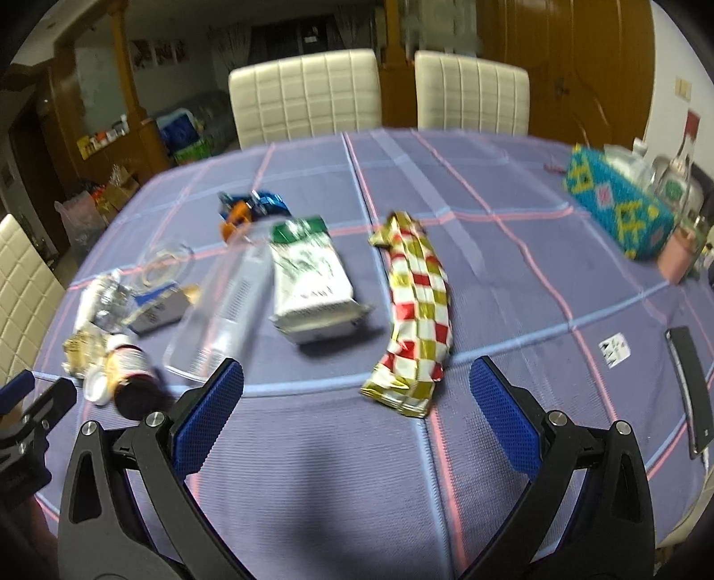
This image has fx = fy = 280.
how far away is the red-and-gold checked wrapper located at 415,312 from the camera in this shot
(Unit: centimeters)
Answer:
16.4cm
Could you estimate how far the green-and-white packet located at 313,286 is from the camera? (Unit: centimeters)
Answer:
18.4cm
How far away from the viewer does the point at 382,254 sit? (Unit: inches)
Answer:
10.0in
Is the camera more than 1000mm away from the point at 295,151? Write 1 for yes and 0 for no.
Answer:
0
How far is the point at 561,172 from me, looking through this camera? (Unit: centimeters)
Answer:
40.2cm
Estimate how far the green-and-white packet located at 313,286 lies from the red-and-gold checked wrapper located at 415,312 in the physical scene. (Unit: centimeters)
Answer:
7.0cm
